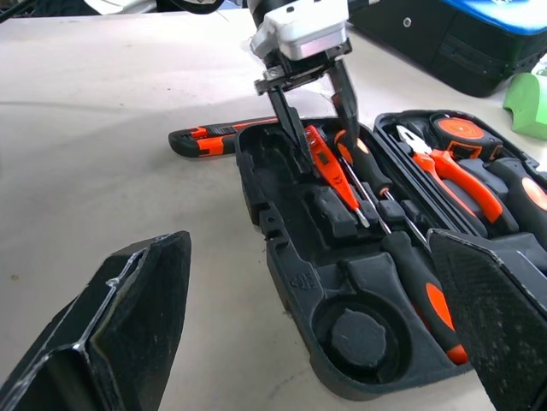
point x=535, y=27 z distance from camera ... 405 mm.
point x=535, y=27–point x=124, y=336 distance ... 547 mm.
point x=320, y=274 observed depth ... 221 mm.
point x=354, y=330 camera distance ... 196 mm.
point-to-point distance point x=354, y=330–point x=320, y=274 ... 40 mm.
